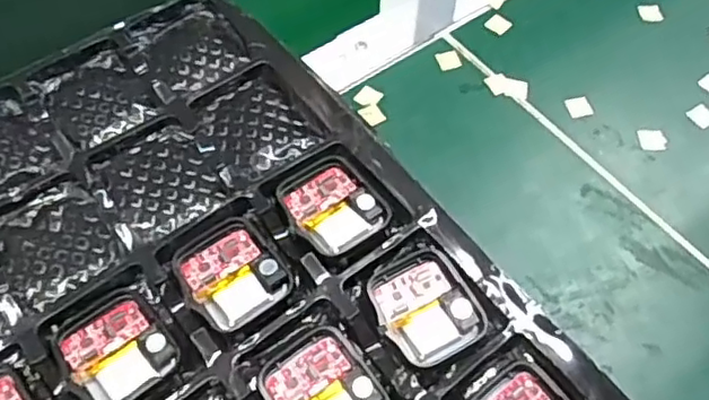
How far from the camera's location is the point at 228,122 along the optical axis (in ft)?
1.027

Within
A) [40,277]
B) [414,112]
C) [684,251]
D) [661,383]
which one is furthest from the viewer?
[414,112]

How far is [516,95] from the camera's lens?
471 millimetres

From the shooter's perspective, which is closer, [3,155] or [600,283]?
[3,155]

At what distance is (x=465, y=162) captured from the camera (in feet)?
1.432

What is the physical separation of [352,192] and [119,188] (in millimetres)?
101

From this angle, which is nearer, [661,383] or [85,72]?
[85,72]

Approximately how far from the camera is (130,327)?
25.6cm

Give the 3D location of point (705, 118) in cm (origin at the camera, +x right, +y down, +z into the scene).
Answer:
(24.1, -5.6, 46.6)

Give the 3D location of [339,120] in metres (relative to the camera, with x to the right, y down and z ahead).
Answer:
(-0.007, -0.036, 0.308)

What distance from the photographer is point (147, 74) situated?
1.066 feet

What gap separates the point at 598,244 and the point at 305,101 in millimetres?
213

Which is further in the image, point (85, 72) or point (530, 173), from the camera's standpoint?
point (530, 173)

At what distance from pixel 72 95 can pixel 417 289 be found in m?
0.184

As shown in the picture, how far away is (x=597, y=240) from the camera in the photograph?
1.362 feet

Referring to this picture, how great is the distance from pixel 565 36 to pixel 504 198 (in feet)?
0.525

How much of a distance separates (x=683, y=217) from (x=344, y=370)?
276mm

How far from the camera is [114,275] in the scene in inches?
10.64

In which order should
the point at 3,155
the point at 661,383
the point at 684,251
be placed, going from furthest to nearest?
the point at 684,251
the point at 661,383
the point at 3,155

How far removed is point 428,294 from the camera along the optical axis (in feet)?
0.878

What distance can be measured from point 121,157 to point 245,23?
3.48 inches

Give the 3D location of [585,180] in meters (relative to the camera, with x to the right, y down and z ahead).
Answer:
(0.148, -0.013, 0.436)

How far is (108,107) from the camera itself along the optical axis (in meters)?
0.314
